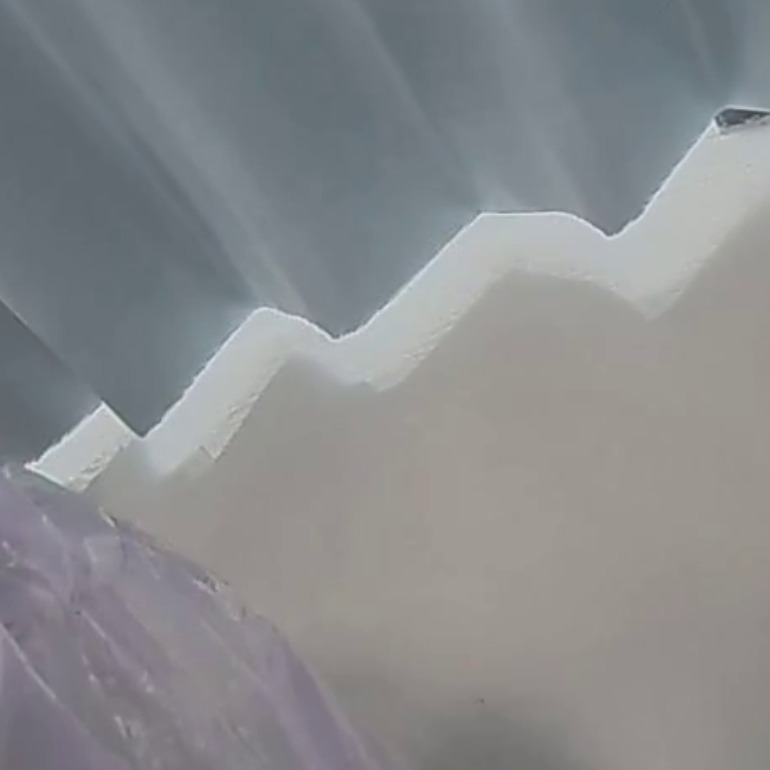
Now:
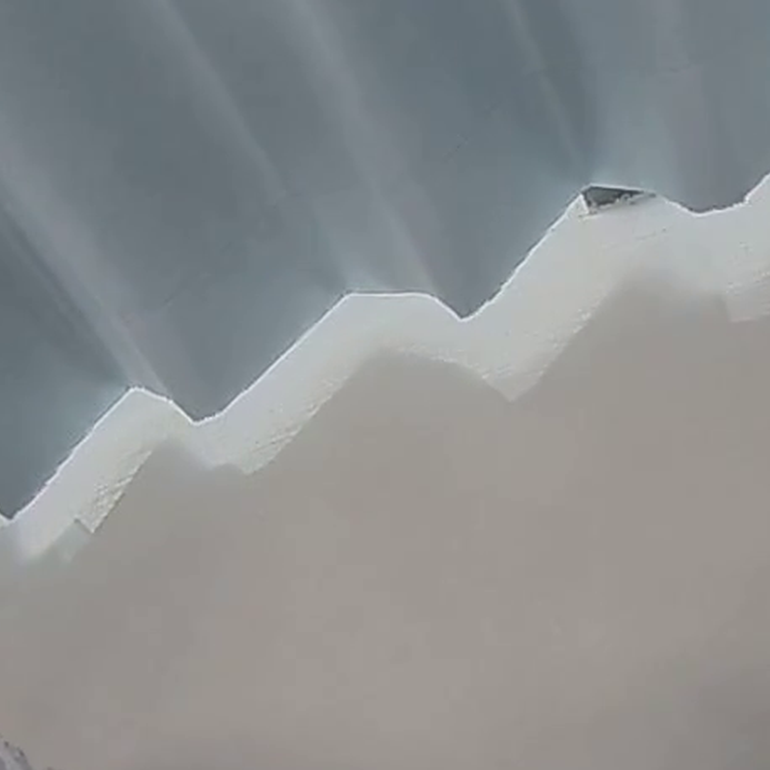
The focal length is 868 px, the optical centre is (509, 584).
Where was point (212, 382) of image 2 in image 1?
[350, 299]
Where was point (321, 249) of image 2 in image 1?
[458, 169]
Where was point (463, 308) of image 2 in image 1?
[609, 226]
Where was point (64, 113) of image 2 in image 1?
[208, 32]
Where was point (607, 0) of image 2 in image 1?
out of view
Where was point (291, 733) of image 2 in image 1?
[455, 633]
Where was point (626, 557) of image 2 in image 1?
out of view
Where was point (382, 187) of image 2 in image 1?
[529, 106]
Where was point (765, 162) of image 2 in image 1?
out of view
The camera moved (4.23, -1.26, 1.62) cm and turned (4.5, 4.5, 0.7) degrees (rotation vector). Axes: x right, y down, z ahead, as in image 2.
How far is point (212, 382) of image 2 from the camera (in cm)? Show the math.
In image 1: (350, 299)
Lens distortion: too large to triangulate
Depth by eye ≈ 56.8 cm
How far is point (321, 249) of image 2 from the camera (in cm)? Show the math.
In image 1: (458, 169)
Lens distortion: too large to triangulate
Depth by eye ≈ 55.5 cm
